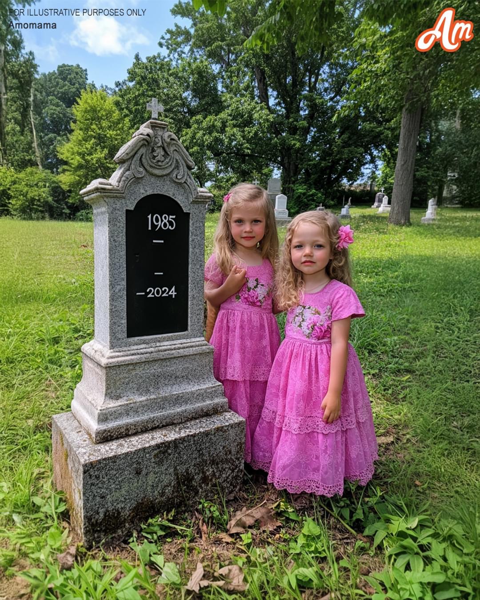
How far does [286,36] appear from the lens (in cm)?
2214

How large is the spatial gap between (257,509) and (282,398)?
1.92 feet

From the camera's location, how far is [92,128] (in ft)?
83.2

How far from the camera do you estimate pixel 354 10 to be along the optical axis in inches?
508

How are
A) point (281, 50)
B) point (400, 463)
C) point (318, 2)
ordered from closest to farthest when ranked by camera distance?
point (400, 463), point (318, 2), point (281, 50)

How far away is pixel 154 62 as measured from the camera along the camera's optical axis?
21828 mm

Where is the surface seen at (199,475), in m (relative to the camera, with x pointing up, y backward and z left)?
(-0.92, -2.01, 0.21)

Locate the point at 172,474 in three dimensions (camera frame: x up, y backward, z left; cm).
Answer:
(-87, -192, 34)

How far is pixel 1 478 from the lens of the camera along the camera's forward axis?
213 centimetres

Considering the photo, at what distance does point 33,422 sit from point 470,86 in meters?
11.5

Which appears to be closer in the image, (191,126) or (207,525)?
(207,525)

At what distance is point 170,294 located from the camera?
2.04 metres

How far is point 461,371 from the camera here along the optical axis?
3.51 meters

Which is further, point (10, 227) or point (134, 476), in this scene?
point (10, 227)

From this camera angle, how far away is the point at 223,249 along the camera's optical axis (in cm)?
227

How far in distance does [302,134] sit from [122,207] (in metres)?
24.9

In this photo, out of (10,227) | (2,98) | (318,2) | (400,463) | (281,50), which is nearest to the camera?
(400,463)

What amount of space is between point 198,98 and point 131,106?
394 cm

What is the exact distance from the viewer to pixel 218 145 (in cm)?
2072

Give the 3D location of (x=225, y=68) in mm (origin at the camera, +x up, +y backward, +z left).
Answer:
(14848, -24625, 954)

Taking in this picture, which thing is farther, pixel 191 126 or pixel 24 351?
pixel 191 126

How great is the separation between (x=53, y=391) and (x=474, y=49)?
881 cm

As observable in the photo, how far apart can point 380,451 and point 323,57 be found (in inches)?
1053
